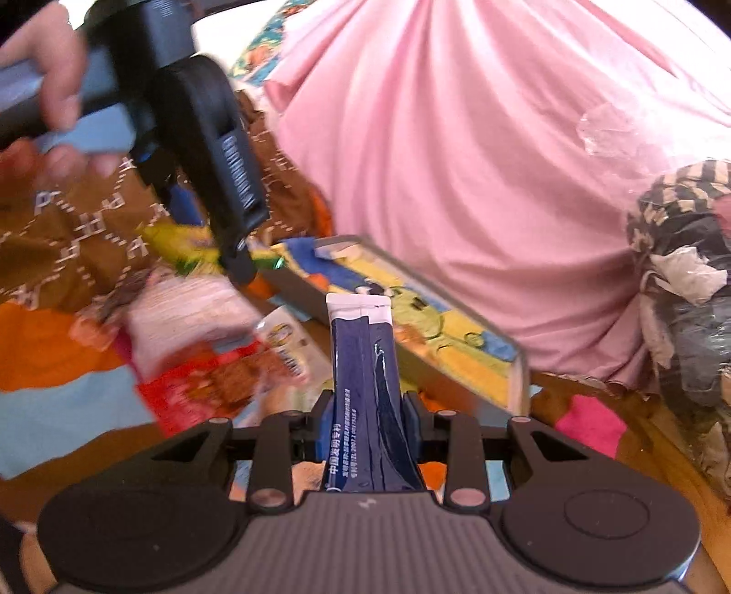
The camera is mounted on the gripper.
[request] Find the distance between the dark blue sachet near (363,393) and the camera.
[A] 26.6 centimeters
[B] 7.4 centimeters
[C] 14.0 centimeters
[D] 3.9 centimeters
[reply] C
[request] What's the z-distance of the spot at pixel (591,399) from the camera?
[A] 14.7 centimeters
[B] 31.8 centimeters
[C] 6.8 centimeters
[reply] B
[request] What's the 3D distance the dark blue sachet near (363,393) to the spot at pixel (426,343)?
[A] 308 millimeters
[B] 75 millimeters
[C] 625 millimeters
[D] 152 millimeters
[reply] A
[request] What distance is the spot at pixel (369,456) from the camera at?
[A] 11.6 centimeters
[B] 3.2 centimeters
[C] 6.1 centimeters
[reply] A
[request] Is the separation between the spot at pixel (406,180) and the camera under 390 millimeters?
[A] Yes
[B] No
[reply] B
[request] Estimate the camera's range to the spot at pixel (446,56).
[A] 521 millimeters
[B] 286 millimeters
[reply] A
